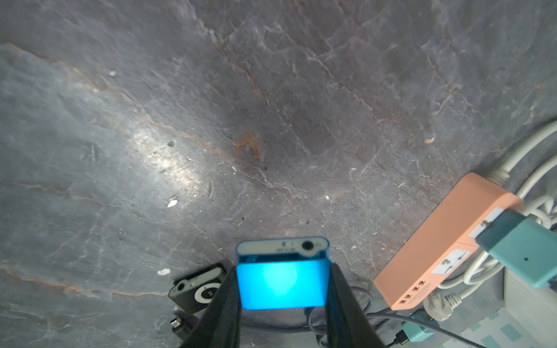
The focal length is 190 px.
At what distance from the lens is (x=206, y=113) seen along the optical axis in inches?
3.81

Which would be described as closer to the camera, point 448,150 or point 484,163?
point 448,150

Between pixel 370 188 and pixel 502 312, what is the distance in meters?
0.787

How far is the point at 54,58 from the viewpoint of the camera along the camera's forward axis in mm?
73

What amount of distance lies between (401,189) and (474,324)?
2.418 ft

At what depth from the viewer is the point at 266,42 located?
8.9cm

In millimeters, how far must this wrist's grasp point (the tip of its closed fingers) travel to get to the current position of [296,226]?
61

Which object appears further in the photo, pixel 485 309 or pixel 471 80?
pixel 485 309

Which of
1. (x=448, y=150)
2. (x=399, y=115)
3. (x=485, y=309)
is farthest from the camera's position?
(x=485, y=309)

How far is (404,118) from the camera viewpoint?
132 millimetres

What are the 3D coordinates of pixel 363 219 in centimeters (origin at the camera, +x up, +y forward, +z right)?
(-4.2, 17.4, 7.3)

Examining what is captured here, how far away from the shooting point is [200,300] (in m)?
0.073

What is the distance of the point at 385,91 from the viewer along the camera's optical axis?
0.119m

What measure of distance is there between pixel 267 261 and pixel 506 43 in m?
0.195

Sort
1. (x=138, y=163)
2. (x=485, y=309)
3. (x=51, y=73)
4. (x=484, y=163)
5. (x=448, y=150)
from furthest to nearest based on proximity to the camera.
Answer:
(x=485, y=309) → (x=484, y=163) → (x=448, y=150) → (x=138, y=163) → (x=51, y=73)

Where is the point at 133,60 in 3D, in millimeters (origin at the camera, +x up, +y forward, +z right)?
(42, 80, -61)

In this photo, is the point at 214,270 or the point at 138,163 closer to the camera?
the point at 138,163

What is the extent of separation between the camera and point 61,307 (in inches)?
5.05

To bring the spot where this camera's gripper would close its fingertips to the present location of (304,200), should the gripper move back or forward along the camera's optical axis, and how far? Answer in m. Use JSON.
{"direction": "forward", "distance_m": 0.048}

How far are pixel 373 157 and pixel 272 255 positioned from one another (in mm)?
101

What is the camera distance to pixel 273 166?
122 millimetres

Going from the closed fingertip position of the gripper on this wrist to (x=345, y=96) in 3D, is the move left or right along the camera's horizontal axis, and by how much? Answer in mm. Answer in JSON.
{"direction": "right", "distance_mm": 37}

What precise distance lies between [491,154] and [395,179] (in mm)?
106

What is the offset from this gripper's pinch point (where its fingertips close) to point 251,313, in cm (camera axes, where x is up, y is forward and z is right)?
(-8.6, 10.1, -3.0)

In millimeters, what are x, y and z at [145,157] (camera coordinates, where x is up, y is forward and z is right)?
(5, 99, -69)

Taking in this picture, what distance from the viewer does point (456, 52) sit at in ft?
0.391

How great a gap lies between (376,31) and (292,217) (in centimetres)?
12.0
